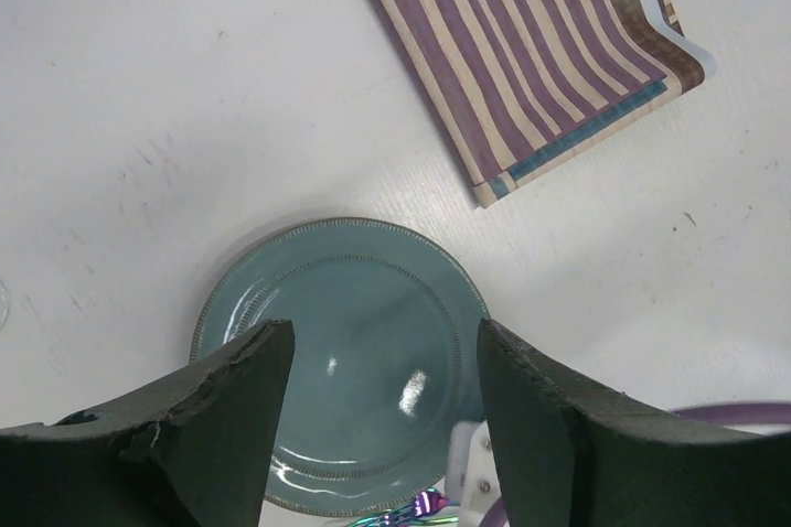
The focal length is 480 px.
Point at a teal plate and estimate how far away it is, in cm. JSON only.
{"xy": [374, 294], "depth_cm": 36.1}
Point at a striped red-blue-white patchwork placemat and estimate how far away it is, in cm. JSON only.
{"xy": [546, 70], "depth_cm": 35.4}
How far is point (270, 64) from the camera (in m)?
0.329
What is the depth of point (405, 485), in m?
0.379
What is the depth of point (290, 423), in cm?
36.7
